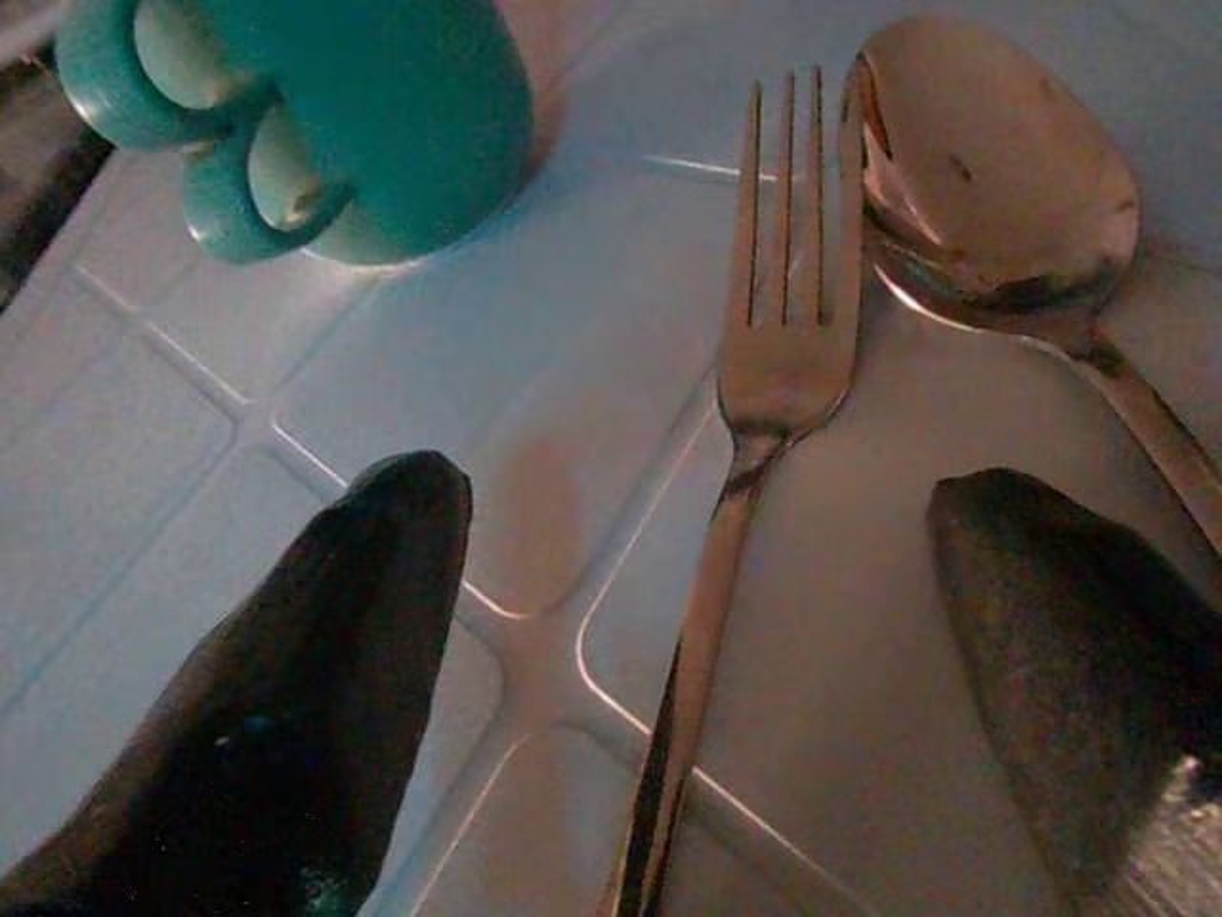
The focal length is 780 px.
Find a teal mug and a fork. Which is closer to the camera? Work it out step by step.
Teal mug: pixel (350, 128), depth ≈ 15.6 cm
Fork: pixel (787, 354), depth ≈ 12.2 cm
Compare the depths: 12.2 < 15.6
Closer to the camera: fork
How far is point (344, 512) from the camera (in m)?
0.079
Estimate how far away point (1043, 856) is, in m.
0.078
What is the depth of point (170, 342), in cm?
20.1
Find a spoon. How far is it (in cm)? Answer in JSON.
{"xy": [999, 190], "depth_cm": 11.9}
